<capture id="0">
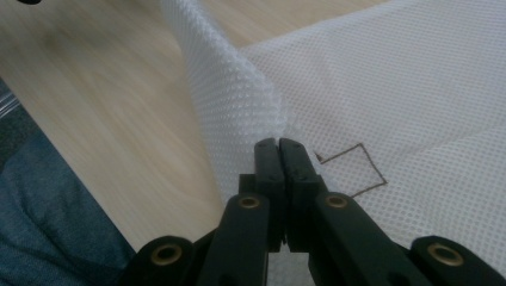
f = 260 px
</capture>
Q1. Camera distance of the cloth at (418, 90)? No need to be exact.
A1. 21 centimeters

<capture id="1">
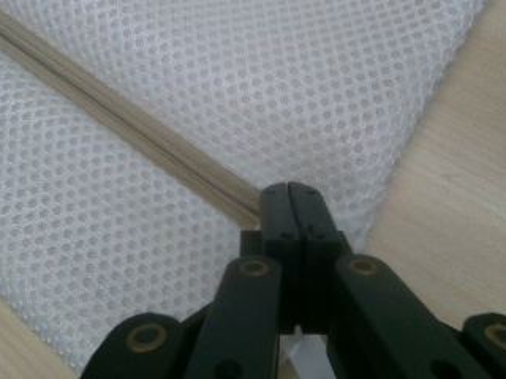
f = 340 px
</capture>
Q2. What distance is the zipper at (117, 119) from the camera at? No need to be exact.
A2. 13 centimeters

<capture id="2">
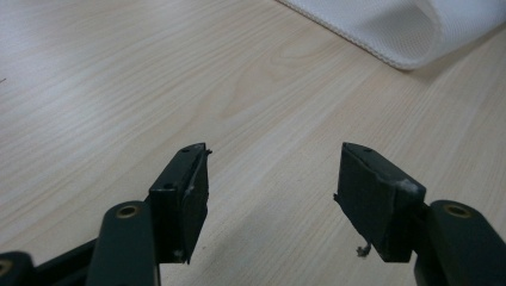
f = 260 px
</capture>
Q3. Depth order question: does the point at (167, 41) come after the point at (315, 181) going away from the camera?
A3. Yes

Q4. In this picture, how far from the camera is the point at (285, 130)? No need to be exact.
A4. 18 centimeters

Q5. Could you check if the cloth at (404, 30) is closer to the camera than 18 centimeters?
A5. No

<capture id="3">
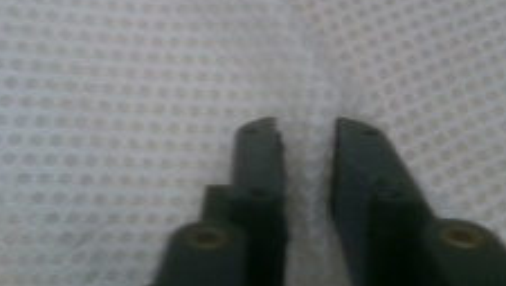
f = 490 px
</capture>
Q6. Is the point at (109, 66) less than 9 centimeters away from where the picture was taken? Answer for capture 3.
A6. No

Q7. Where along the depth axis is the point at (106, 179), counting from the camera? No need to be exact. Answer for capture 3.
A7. 11 centimeters

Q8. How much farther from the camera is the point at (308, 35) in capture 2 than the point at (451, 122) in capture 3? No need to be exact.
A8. 11 centimeters

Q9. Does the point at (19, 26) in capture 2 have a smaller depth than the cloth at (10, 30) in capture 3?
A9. No

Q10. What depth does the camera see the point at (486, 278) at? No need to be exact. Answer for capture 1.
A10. 10 centimeters

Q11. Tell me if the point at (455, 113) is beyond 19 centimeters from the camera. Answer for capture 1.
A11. No

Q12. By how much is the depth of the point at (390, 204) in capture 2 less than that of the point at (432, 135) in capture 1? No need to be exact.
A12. 4 centimeters

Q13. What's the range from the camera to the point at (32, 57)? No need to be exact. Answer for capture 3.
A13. 12 centimeters

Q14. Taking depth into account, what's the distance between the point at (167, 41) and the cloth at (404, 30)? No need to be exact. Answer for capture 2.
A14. 24 centimeters

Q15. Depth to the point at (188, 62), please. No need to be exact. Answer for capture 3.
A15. 13 centimeters

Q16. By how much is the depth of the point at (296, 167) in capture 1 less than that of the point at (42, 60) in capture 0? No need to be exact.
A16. 16 centimeters

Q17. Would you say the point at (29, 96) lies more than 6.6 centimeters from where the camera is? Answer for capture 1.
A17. Yes

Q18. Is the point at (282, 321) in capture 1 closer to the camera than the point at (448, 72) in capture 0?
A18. Yes

